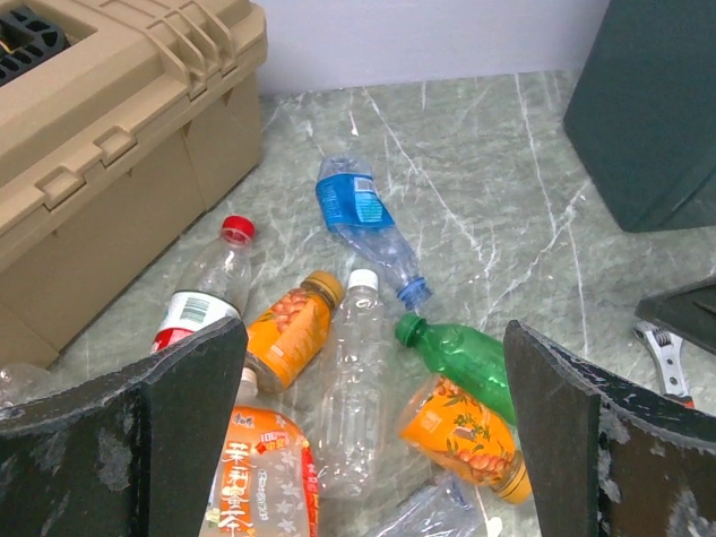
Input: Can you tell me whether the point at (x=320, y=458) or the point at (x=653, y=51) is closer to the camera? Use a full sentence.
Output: Comparing the point at (x=320, y=458) with the point at (x=653, y=51), the nearer to the camera is the point at (x=320, y=458).
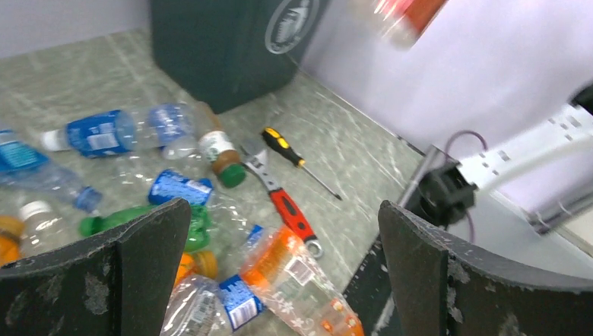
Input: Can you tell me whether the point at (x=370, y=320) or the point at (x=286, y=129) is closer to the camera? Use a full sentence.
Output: Comparing the point at (x=370, y=320) with the point at (x=286, y=129), the nearer to the camera is the point at (x=370, y=320).
